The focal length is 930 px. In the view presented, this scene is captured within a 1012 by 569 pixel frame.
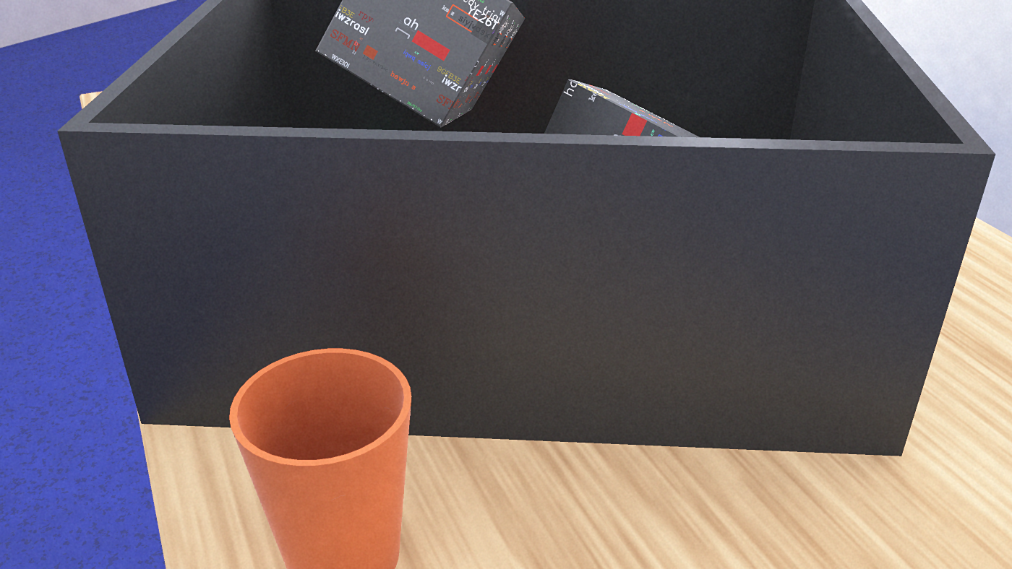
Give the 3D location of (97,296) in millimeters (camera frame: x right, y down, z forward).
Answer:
(-938, 27, 2144)

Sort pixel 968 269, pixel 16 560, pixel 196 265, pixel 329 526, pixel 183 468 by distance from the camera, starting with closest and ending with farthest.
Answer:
pixel 329 526, pixel 196 265, pixel 183 468, pixel 968 269, pixel 16 560

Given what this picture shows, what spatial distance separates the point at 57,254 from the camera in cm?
230.0

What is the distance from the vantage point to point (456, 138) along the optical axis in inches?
15.78

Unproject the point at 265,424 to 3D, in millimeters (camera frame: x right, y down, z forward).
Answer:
(-102, 60, 397)

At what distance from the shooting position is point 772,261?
42.1cm

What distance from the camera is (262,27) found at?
25.55 inches

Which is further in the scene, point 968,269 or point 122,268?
point 968,269

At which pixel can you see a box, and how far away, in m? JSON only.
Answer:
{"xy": [423, 49], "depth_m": 0.480}

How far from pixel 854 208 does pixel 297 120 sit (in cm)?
44.9

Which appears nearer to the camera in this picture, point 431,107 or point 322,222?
point 322,222

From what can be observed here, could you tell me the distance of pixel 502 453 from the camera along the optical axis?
18.97 inches

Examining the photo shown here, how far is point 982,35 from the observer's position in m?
0.800

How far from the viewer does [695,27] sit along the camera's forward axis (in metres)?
0.656

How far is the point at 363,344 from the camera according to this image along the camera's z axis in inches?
18.19

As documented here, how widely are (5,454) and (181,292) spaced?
150.0cm

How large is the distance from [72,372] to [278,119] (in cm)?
144.5

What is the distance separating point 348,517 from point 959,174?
0.290 metres
